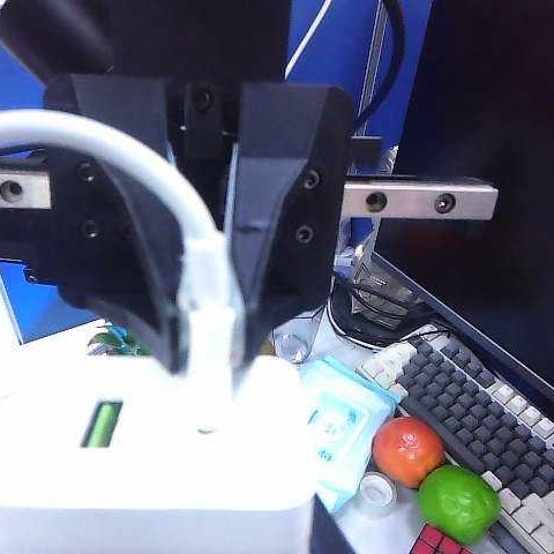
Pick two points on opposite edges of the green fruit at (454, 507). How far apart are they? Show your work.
True size ≈ 6.8 cm
Edges: (440, 529), (476, 475)
Size in the image = sqrt((476 - 440)^2 + (529 - 475)^2) = 65 px
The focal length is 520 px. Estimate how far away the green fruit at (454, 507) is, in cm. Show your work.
Depth = focal length * true size / size in the image = 520 * 6.8 / 65 = 54.4 cm
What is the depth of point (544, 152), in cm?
43.5
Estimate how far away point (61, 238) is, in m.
0.145
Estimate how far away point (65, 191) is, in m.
0.140
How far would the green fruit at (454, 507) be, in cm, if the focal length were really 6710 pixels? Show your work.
Depth = focal length * true size / size in the image = 6710 * 6.8 / 65 = 702.0 cm
